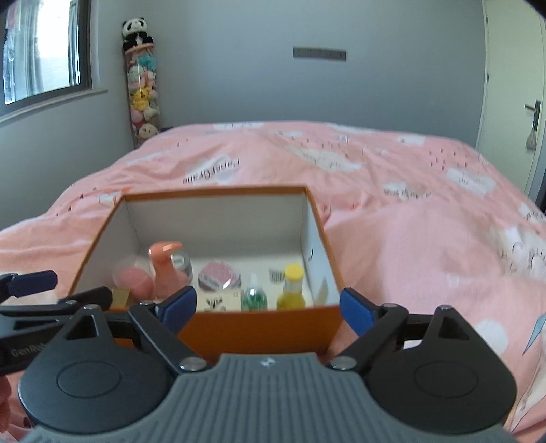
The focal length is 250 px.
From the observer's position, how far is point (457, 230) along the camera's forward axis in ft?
0.929

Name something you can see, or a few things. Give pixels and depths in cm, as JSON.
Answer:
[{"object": "yellow bottle", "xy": [292, 290], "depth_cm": 30.0}, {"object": "small green bottle", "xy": [254, 296], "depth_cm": 31.1}, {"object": "pink pump bottle", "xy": [166, 269], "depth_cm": 31.0}, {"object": "pink tin", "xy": [220, 276], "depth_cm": 37.8}, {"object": "pink round ball", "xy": [133, 278], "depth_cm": 31.5}]

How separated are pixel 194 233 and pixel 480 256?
1.412 ft

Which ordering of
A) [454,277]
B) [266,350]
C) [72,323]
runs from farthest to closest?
1. [266,350]
2. [454,277]
3. [72,323]

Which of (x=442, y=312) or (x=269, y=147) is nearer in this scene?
(x=442, y=312)

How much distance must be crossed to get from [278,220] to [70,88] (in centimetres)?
184.6

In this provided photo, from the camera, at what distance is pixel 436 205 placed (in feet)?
1.184

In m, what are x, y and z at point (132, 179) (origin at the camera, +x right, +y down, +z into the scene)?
(-0.385, -0.140, 0.648)

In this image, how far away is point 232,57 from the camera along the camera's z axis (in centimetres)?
171.4

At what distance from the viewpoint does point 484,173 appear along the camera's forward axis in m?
0.696

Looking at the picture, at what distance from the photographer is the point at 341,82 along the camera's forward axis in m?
1.760

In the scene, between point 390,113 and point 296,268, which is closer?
point 296,268

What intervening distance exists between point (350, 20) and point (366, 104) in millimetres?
753

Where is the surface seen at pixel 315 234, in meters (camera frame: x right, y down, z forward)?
(0.062, 0.008, 0.341)

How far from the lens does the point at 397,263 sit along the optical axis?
273 mm

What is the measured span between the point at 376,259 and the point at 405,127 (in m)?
2.116

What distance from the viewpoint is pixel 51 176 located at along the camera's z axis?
3.653ft

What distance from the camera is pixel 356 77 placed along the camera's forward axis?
1.723m
